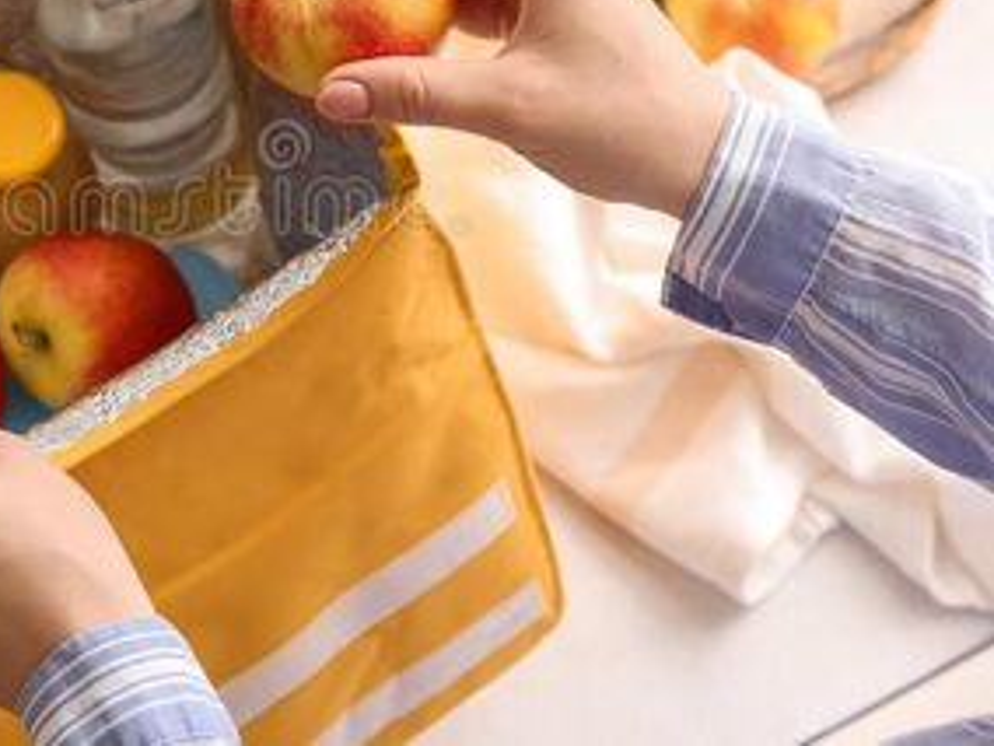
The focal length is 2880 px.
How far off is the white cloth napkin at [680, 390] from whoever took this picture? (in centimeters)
114.6 cm
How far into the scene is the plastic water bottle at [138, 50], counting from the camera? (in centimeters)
100.9 cm
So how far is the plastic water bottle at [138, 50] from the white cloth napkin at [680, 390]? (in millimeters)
285 mm
